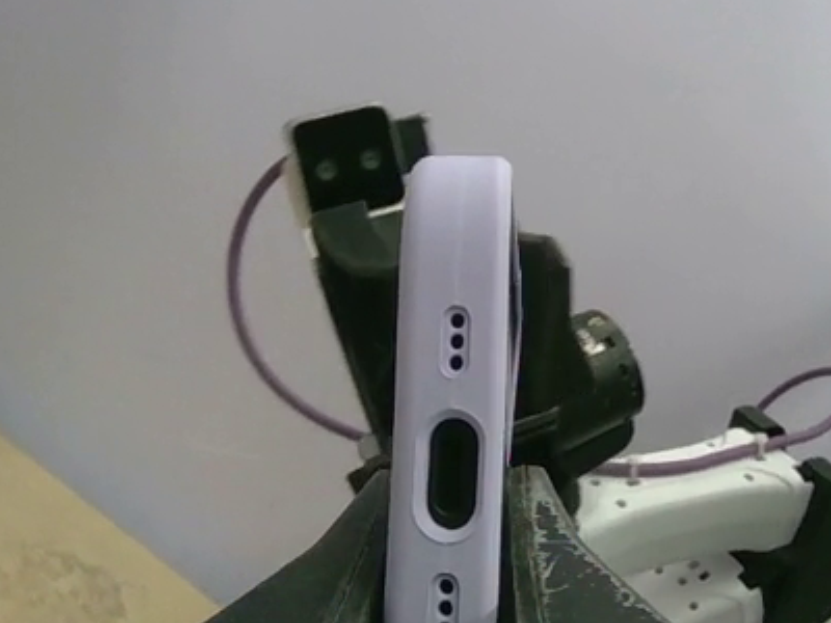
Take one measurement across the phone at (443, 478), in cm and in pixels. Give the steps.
Physical size ≈ 1.2 cm
Edges: (391, 476), (503, 482)
Apparent size = sqrt((503 - 391)^2 + (482 - 476)^2) = 112 px
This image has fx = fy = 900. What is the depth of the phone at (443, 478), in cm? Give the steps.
Depth = focal length * physical size / apparent size = 900 * 1.2 / 112 = 9.6 cm
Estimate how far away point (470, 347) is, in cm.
9.4
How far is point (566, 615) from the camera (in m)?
0.084
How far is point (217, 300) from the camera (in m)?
0.772
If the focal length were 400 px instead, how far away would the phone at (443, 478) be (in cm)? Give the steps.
Depth = focal length * physical size / apparent size = 400 * 1.2 / 112 = 4.3 cm
